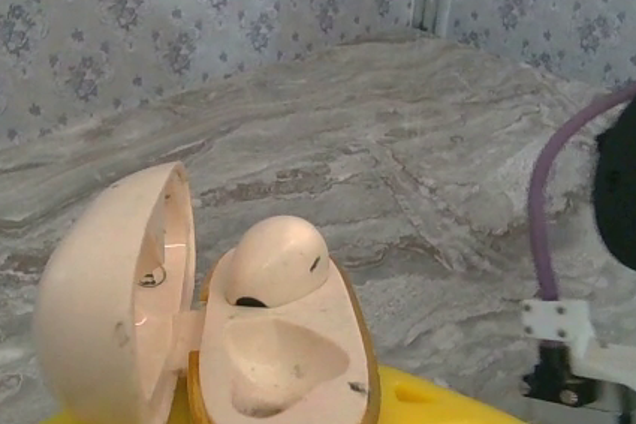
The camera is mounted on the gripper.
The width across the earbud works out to 1.4 cm.
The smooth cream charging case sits 7.4 cm from the camera.
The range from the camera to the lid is 5.6 cm.
